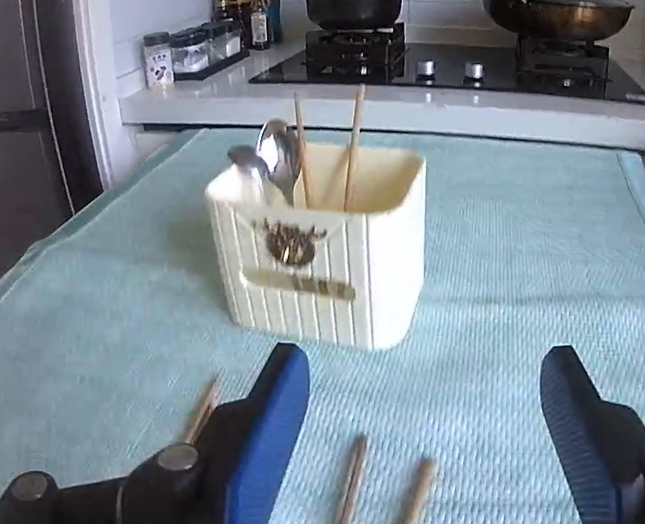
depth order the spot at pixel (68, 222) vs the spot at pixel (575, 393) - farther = spot at pixel (68, 222)
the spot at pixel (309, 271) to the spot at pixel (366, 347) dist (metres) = 0.080
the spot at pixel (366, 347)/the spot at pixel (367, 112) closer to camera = spot at pixel (366, 347)
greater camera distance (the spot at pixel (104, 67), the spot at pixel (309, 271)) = spot at pixel (104, 67)
